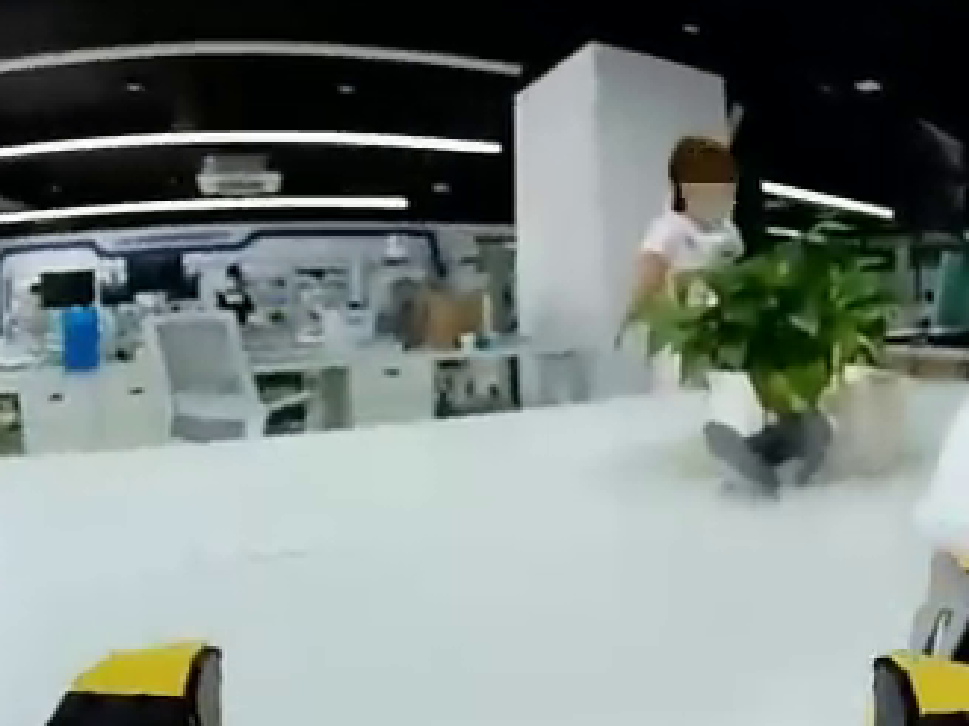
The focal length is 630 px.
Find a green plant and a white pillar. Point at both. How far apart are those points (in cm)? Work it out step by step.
Green plant: at (799, 311), depth ≈ 73.6 cm
White pillar: at (601, 119), depth ≈ 314.9 cm
Offset in the image plane ≈ 116.6 cm
Depth offset = 314.9 - 73.6 = 241.3 cm
Distance = √(offset in the image plane² + depth offset²) = √(116.6² + 241.3²) = 268.0 cm
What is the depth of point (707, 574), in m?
0.49
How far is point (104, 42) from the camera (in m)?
2.30
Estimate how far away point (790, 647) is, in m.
0.36
